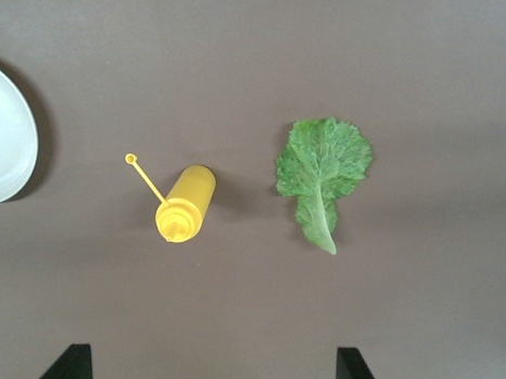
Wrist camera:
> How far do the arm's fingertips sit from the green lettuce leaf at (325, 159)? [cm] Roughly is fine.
Approximately 39 centimetres.
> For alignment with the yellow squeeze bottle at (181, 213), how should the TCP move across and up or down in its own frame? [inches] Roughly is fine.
Move 2 inches to the left and 1 inch up.
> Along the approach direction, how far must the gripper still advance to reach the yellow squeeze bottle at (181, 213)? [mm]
253 millimetres along the approach axis.
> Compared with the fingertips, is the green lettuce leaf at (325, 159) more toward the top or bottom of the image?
The green lettuce leaf at (325, 159) is closer to the top edge than the fingertips.
